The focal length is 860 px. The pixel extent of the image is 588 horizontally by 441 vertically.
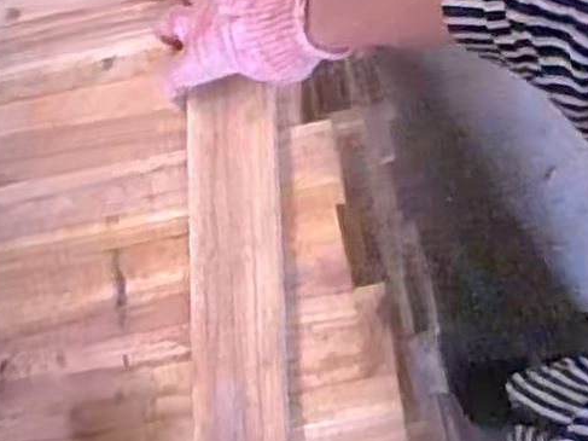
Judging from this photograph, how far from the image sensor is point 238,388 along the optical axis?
0.595 m

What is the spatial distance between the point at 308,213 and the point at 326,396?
12.6cm

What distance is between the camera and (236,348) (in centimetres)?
59.7

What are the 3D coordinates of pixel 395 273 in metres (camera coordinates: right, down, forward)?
(0.106, 0.055, 0.893)

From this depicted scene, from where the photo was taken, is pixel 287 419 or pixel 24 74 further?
pixel 24 74

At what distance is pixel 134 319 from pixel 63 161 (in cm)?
12.7

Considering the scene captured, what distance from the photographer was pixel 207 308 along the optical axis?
60.2 centimetres

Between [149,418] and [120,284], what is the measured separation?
94 mm

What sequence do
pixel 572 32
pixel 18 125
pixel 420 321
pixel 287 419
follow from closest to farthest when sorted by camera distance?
pixel 572 32 < pixel 287 419 < pixel 18 125 < pixel 420 321

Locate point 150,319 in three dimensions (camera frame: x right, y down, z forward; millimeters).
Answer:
(-99, 68, 635)

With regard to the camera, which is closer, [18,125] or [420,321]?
[18,125]

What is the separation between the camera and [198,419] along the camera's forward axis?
60.5cm

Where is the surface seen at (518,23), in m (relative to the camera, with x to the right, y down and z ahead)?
(0.099, -0.086, 0.362)

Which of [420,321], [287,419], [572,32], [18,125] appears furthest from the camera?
[420,321]

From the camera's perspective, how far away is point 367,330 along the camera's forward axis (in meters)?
0.600

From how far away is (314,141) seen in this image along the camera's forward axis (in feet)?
2.041

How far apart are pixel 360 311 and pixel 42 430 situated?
0.763 feet

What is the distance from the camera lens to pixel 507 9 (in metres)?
0.363

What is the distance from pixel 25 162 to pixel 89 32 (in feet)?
0.349

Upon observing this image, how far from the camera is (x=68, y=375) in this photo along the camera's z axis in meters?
0.639

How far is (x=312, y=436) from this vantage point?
602mm

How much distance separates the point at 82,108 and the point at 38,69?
0.153ft

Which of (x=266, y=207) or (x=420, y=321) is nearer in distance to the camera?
(x=266, y=207)
